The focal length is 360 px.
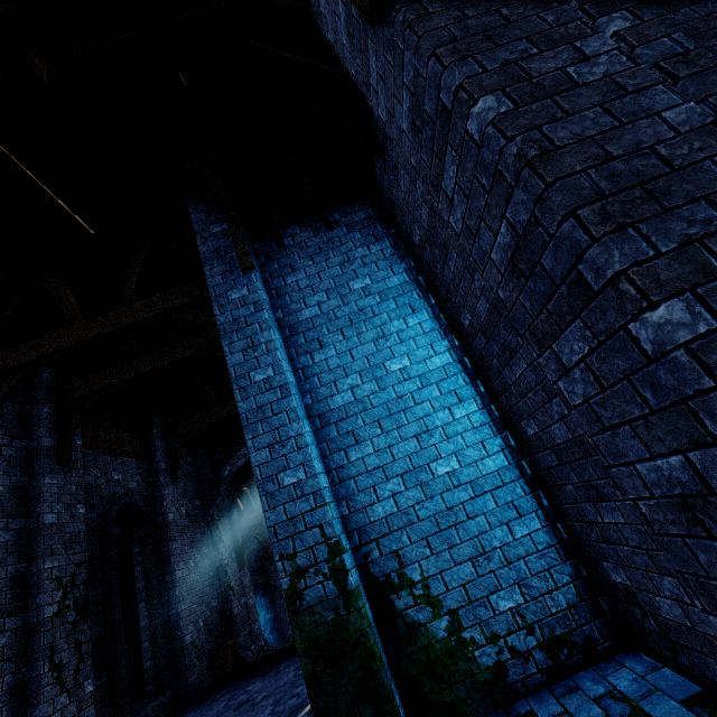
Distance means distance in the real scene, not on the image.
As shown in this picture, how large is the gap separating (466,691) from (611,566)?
1985 mm

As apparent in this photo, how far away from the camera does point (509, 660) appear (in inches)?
150

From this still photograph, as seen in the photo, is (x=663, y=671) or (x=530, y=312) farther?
(x=663, y=671)

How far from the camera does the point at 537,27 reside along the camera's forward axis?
2.33m

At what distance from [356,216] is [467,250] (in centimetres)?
407

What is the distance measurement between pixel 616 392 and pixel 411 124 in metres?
2.57

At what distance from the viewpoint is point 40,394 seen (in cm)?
746

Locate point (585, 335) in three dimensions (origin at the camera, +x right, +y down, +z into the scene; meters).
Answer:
(1.22, -0.12, 1.93)

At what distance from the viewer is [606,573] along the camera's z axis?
3686mm

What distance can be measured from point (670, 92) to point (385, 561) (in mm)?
4734

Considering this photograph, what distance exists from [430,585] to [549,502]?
171cm

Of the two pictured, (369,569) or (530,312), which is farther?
(369,569)

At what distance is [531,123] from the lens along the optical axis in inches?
78.3

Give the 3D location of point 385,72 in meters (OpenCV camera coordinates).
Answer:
(0.24, -2.46, 3.09)

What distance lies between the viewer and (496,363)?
4.34m

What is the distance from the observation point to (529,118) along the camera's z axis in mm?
2008

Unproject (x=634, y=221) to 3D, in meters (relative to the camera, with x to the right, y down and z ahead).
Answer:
(1.29, -0.64, 1.67)

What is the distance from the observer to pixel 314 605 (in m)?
3.92

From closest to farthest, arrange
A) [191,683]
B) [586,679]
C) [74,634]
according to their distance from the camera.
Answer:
[586,679], [74,634], [191,683]

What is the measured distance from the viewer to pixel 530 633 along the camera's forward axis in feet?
12.7

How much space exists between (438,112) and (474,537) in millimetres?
4330

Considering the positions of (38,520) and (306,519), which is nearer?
(306,519)

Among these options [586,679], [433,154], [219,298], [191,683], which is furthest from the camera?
[191,683]
